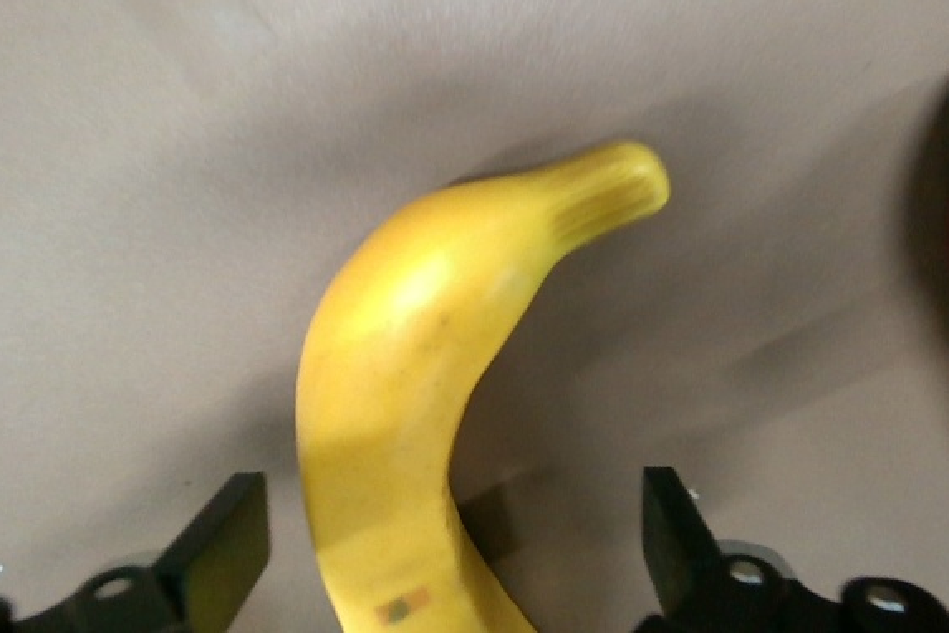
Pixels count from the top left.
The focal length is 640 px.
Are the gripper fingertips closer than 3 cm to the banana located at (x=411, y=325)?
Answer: Nope
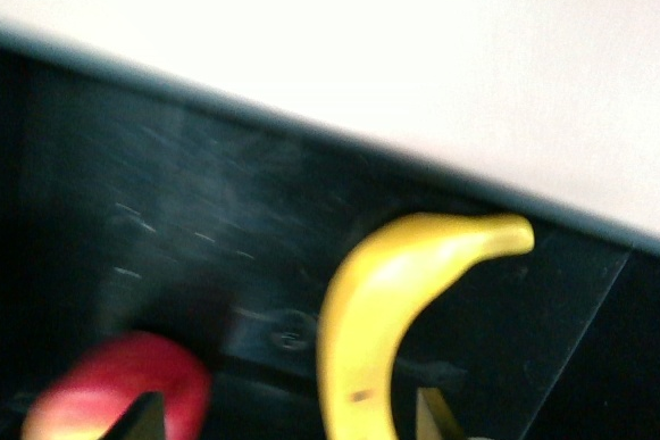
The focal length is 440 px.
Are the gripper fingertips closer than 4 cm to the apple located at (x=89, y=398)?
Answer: Nope
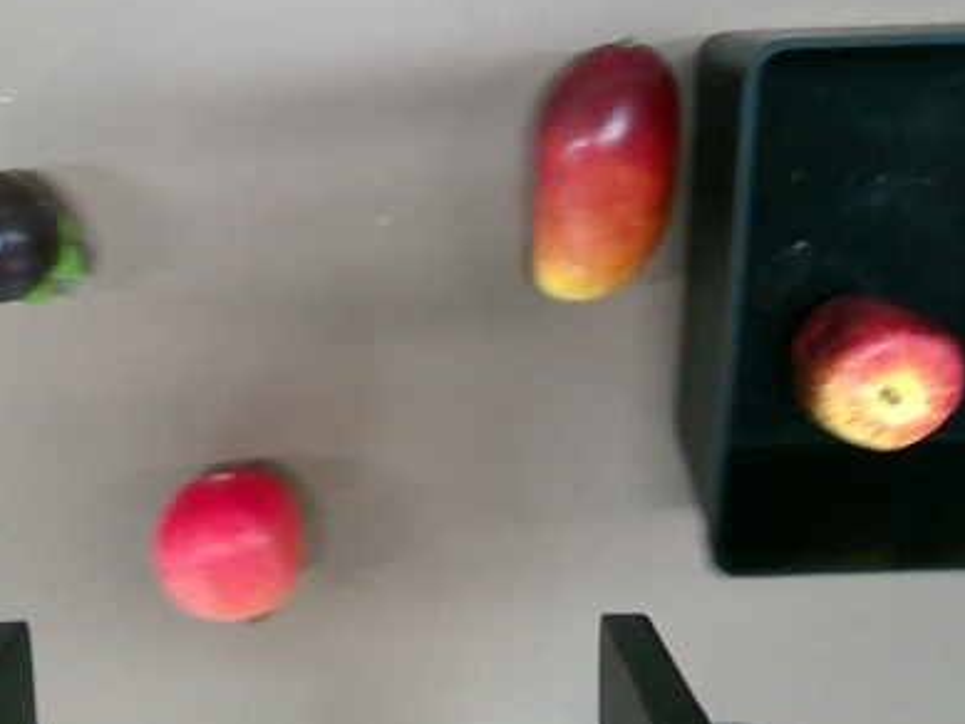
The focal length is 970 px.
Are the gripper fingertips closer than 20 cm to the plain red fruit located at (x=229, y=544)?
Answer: Nope
